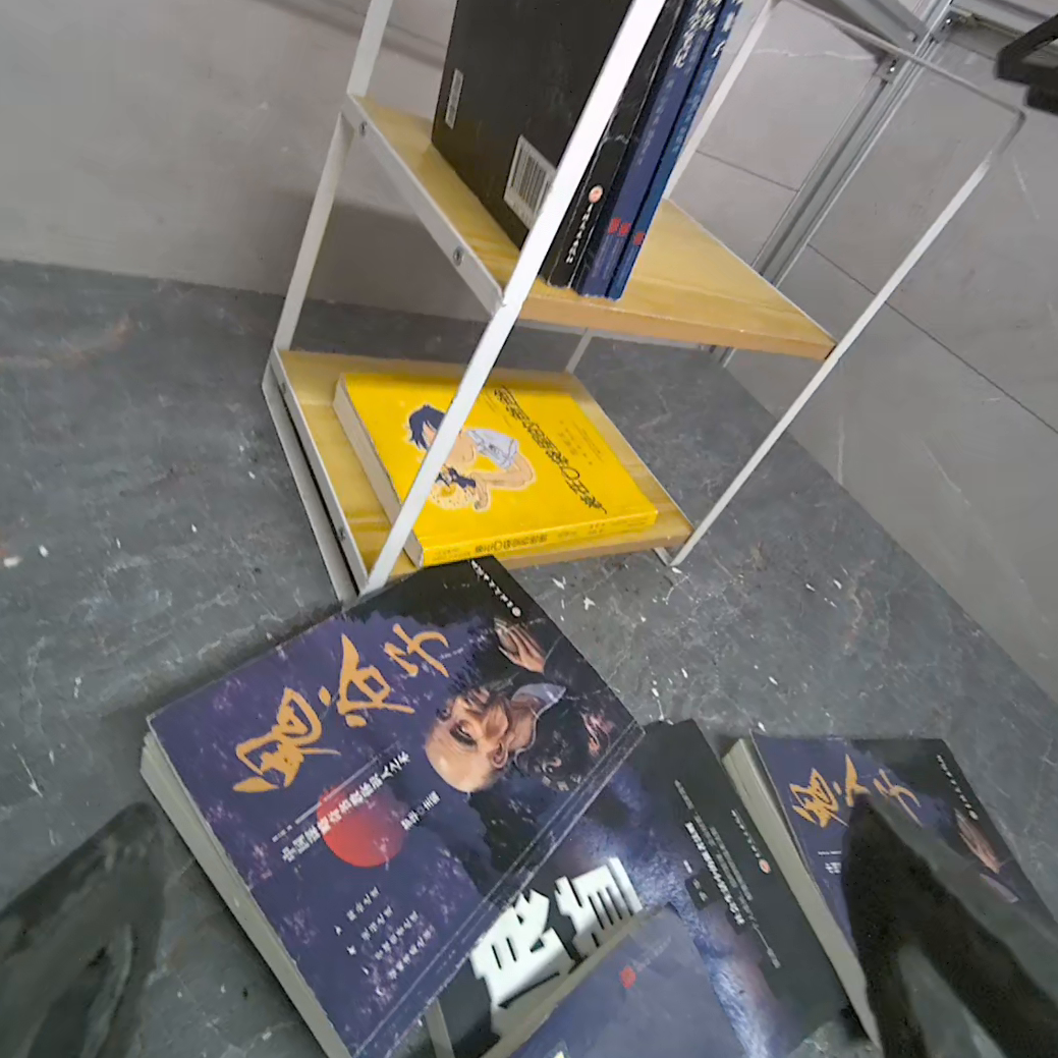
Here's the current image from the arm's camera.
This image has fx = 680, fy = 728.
Please, the length of the dark book at (375, 778)? 21.1 cm.
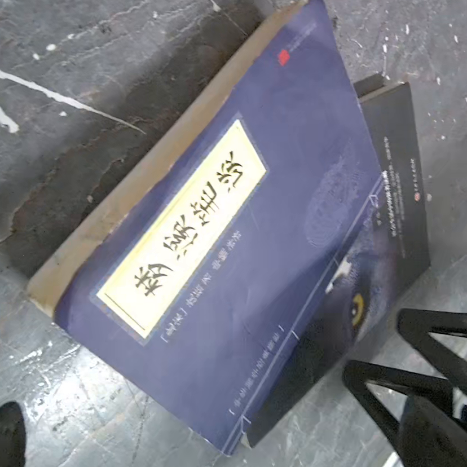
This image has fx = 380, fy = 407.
Please, the length of the yellow title label? 9.0 cm.
